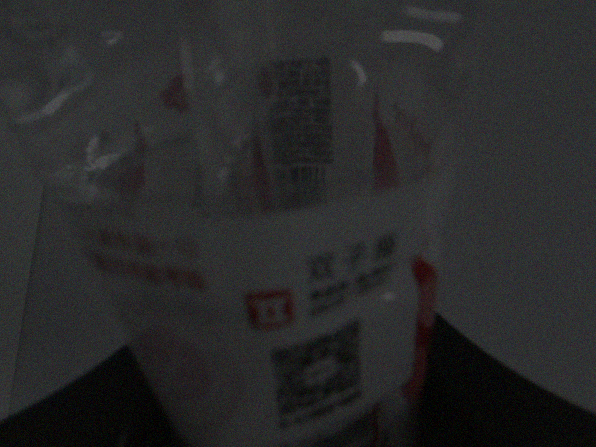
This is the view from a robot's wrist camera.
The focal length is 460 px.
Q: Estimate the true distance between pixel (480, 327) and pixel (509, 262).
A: Measured point to point, pixel (480, 327) and pixel (509, 262) are 5.0 cm apart.
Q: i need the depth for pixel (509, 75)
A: In this image, the depth of pixel (509, 75) is roughly 36.6 cm.
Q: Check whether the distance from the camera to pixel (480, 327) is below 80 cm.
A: yes
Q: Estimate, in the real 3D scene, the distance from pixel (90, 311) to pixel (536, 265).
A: As the crow flies, pixel (90, 311) to pixel (536, 265) is 32.1 cm.
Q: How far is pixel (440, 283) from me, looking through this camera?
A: From where the picture was taken, pixel (440, 283) is about 31.7 cm away.
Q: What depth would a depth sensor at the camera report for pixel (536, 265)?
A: From where the picture was taken, pixel (536, 265) is about 31.7 cm away.
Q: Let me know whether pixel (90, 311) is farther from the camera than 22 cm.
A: yes
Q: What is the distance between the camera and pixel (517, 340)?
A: Pixel (517, 340) lies at roughly 30.3 cm from the camera.
